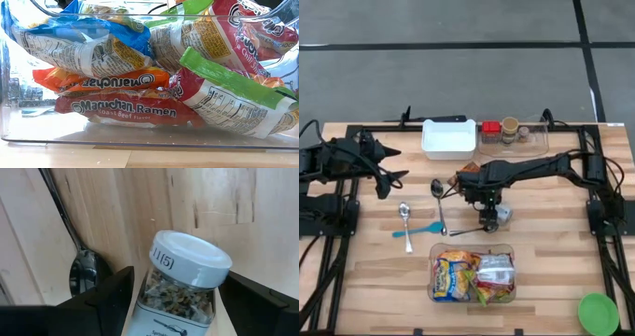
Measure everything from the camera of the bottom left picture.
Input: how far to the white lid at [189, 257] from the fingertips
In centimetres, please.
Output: about 3.4 cm
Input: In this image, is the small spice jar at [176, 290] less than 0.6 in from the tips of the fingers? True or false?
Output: false
